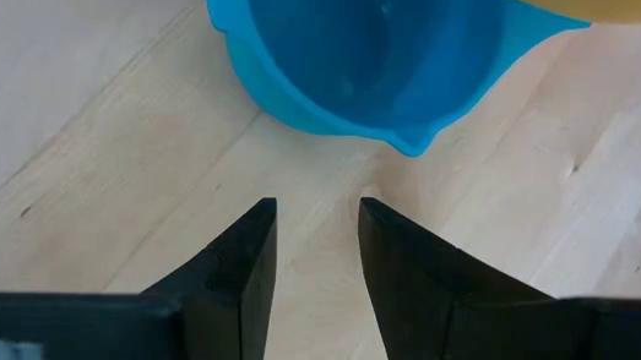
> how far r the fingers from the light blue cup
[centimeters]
8.3 centimetres
